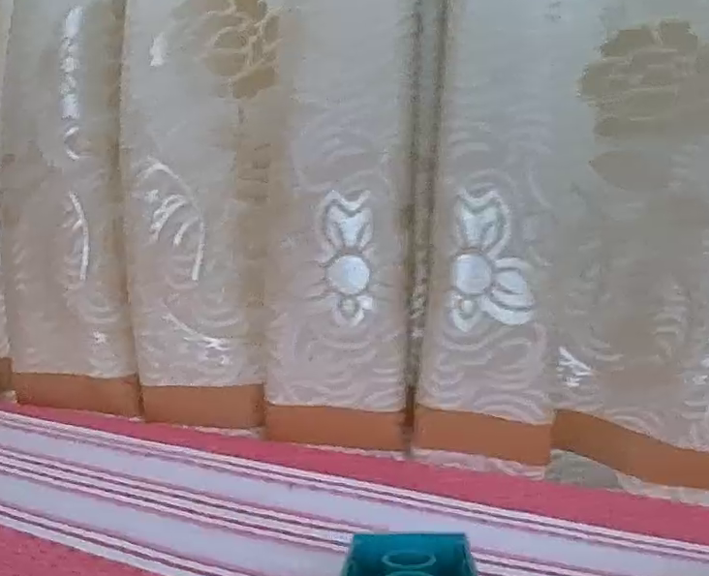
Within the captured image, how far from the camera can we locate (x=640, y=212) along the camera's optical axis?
33.1cm

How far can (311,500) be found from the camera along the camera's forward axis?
316 mm

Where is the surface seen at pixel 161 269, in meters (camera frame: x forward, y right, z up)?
(0.378, -0.126, 0.017)

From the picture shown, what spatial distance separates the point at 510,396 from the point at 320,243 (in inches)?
5.73

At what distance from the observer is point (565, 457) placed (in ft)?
1.231

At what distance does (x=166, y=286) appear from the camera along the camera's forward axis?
14.97 inches

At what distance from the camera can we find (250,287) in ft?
1.231

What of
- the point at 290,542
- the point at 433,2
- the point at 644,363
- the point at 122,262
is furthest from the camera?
the point at 122,262

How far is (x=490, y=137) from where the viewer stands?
30.1 cm

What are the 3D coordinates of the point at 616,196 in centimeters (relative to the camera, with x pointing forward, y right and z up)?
(33.8, 15.7, 6.4)

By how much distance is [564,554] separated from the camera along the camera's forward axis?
27.7 cm

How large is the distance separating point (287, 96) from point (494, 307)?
168 mm

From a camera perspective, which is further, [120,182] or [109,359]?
[109,359]

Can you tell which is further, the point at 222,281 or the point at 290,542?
the point at 222,281

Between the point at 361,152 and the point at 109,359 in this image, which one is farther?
the point at 109,359

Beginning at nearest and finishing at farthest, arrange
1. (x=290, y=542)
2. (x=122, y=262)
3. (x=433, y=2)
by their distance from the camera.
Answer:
(x=290, y=542) → (x=433, y=2) → (x=122, y=262)

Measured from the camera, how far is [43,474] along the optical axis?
1.053 feet

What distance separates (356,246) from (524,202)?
9.7 cm

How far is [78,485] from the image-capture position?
1.029 ft

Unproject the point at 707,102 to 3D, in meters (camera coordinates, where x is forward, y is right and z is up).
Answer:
(0.291, 0.195, 0.123)

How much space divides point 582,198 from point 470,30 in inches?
5.07

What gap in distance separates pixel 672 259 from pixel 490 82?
0.150 metres

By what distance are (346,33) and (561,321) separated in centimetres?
21.9
